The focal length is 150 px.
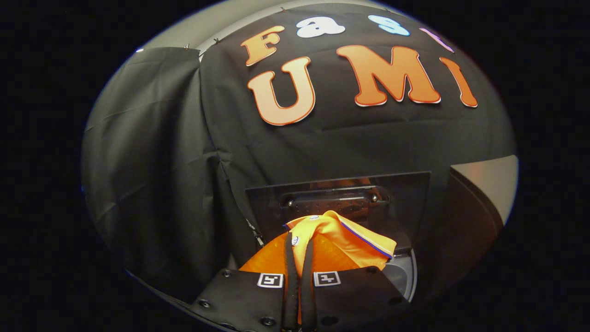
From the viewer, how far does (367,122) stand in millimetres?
455

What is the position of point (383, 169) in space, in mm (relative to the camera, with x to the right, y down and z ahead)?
(308, -9, 493)

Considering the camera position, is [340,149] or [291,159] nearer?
[340,149]

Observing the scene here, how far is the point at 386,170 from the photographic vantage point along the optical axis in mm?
489

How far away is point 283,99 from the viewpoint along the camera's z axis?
54.2cm

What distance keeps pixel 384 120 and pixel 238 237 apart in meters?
1.001

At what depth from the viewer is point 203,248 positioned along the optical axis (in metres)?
0.571

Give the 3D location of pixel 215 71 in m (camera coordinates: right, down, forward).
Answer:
(-0.514, -0.708, 0.608)

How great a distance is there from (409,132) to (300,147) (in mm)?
420

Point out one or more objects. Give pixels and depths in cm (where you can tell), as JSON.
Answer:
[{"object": "black cloth wall", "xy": [350, 138], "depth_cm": 50.0}, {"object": "orange shirt", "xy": [343, 242]}]

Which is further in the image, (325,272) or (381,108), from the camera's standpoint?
(381,108)

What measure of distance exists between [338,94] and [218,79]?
0.692 metres

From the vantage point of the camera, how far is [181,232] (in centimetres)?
50.0

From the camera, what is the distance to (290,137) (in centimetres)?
59.3

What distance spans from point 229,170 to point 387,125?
0.720m

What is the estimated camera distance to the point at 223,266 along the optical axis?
67.0 centimetres

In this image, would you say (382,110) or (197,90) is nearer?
(382,110)

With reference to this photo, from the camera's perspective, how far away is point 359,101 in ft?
1.423
